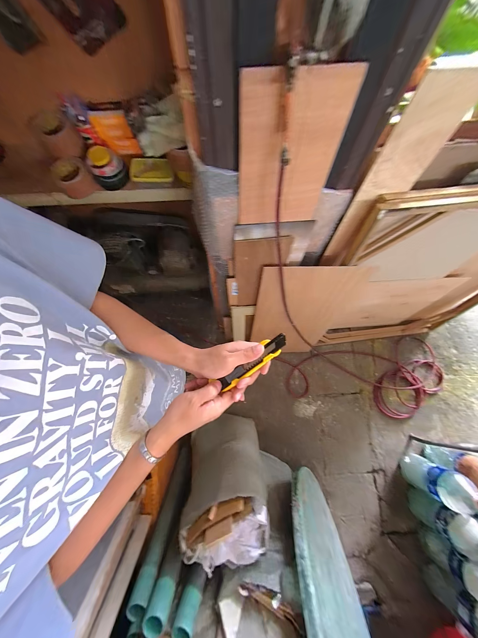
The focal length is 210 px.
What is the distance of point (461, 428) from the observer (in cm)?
135.7

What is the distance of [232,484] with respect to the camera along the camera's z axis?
28.53 inches

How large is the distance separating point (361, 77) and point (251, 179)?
0.24 meters

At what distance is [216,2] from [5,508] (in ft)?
2.34

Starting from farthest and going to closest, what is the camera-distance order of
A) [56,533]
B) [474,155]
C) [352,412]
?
[352,412]
[474,155]
[56,533]

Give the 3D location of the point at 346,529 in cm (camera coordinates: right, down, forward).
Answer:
(63.3, 124.3, 121.9)

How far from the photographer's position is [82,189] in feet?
2.25

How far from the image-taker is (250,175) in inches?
19.08

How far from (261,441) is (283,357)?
1.816ft

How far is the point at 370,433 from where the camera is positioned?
1.33 m

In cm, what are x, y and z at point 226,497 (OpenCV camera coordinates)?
(-4.0, 57.9, 67.2)

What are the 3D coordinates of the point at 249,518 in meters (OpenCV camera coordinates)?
(0.034, 0.651, 0.674)

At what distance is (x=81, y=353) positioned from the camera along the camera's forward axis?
10.00 inches

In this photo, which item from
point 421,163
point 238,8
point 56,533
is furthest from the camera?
point 421,163

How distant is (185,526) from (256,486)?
0.29m

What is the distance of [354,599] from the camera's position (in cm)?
97.7

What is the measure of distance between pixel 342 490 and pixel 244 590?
0.91 m

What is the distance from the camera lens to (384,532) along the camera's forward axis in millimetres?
1222

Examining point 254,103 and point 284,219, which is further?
point 284,219

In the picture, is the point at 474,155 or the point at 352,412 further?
the point at 352,412

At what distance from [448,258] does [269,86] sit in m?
1.16

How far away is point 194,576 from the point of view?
27.42 inches

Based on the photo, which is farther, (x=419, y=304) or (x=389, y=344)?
(x=389, y=344)
